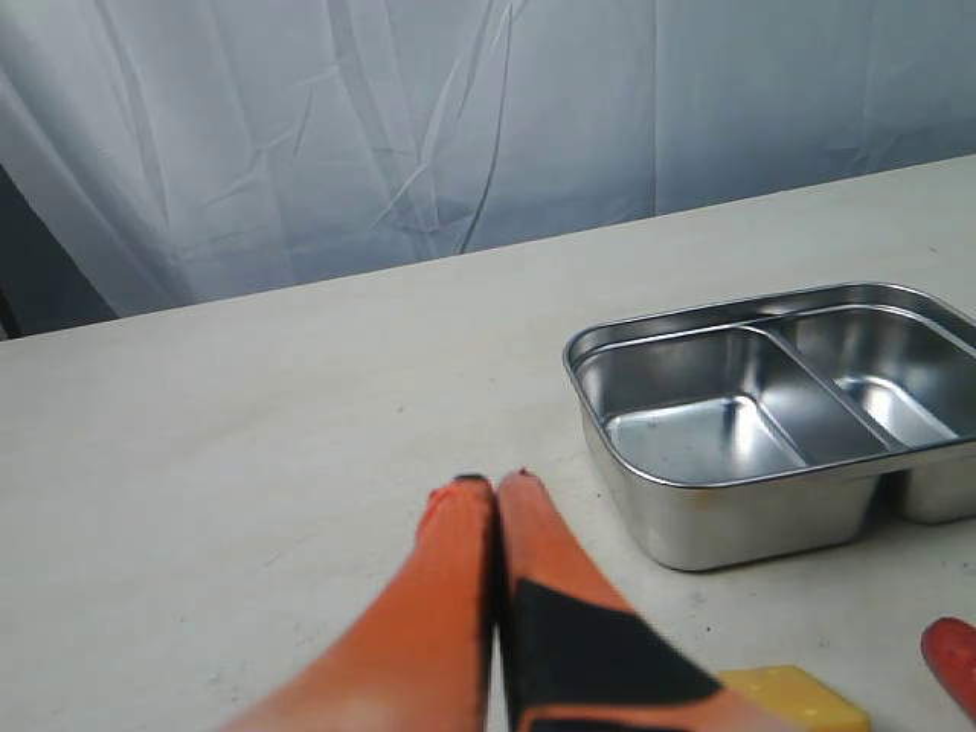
**Which way is the lunch box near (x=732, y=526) from the gripper, left or right?**
right

**Along the approach vector, what's the offset from the TCP to the lunch box? No need to be exact. Say it as you would aloud.**
seventeen centimetres

